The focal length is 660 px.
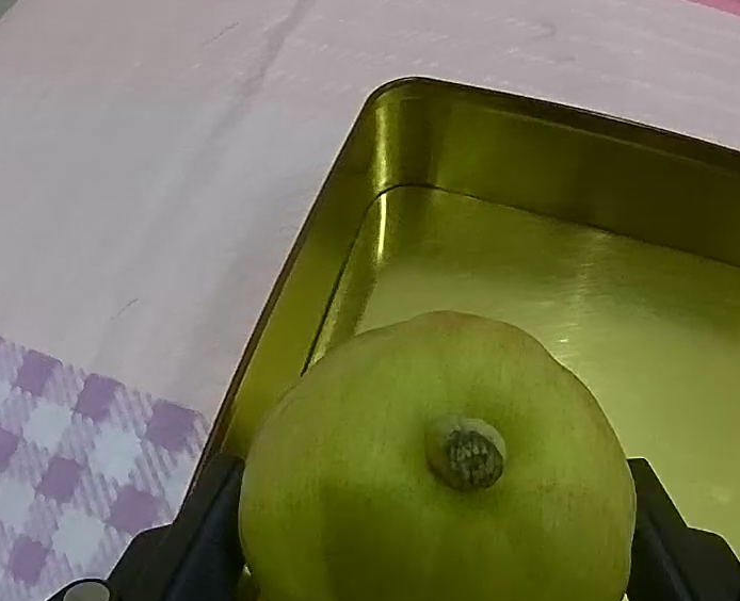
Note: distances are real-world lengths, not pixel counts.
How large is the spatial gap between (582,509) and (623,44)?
9.04 inches

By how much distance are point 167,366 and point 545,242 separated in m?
0.120

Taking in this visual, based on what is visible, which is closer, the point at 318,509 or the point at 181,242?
the point at 318,509

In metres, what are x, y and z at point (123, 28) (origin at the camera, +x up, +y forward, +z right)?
(0.122, 0.264, -0.114)

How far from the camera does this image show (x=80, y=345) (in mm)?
189

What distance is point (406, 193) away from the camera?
203mm

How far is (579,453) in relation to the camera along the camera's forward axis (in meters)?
0.081

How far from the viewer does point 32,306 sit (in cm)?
19.6

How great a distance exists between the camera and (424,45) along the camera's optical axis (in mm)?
246

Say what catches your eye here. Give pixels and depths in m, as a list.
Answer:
- large green fruit (436,502): 0.076 m
- gold-lined toffee tin (639,140): 0.161 m

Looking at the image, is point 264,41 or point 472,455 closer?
point 472,455

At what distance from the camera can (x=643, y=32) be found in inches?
9.86

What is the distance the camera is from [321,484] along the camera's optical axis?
81 millimetres

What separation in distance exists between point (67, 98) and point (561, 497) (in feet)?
0.816

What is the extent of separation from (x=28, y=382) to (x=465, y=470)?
0.160 meters

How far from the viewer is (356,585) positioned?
0.256 feet

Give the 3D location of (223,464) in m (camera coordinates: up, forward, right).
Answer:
(-0.027, 0.105, -0.025)
